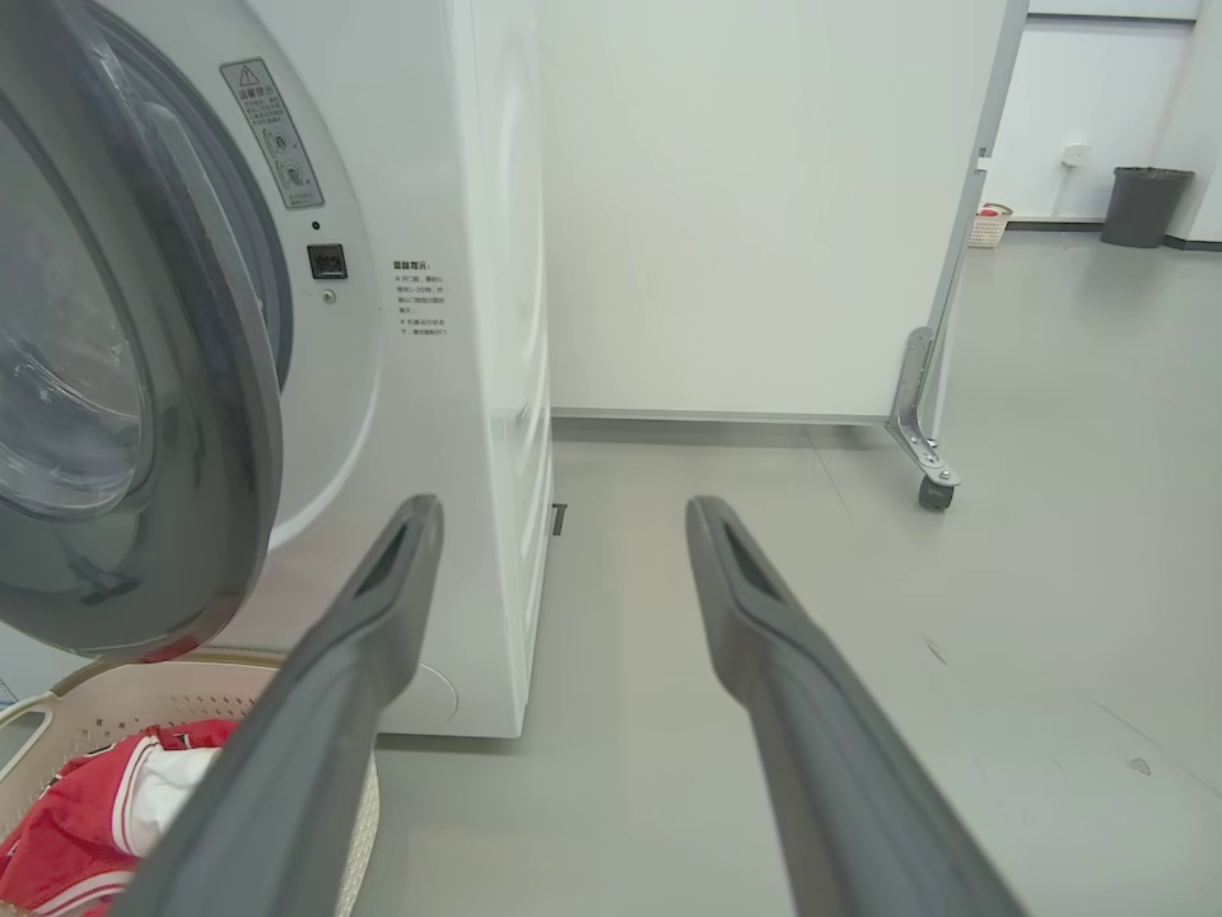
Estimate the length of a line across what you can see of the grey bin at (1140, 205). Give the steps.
Real size ≈ 25.0 cm
Edges: (1110, 199), (1174, 212)
Apparent size = √((1174 − 1110)² + (212 − 199)²) = 65 px
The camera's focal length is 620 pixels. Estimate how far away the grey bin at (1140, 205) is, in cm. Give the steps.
Distance from the camera = focal length × real size ÷ apparent size = 620 × 25.0 ÷ 65 = 238.5 cm
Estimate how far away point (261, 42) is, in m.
0.32
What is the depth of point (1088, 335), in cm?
160.7
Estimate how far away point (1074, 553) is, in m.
0.83
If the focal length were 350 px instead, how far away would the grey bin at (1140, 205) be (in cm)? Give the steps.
Distance from the camera = focal length × real size ÷ apparent size = 350 × 25.0 ÷ 65 = 134.6 cm
